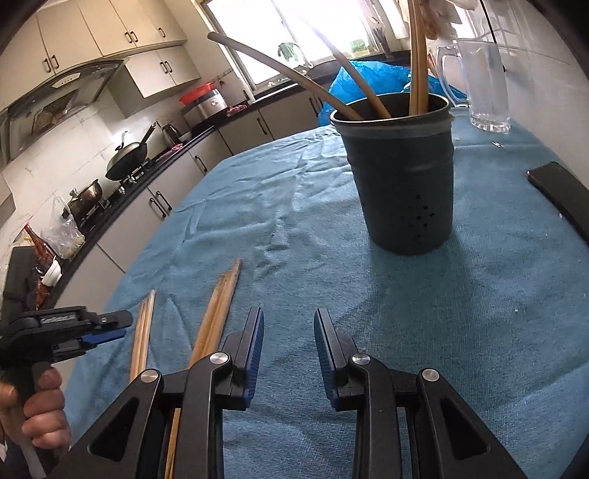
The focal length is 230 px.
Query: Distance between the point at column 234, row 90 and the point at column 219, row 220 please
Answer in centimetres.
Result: Roughly 197.4 centimetres
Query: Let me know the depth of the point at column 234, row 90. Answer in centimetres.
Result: Roughly 173.1 centimetres
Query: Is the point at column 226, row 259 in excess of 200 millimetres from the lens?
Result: Yes
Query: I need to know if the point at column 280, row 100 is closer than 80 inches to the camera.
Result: Yes
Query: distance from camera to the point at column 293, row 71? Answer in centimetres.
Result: Roughly 12.8 centimetres
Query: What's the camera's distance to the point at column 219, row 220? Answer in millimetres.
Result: Roughly 319 millimetres
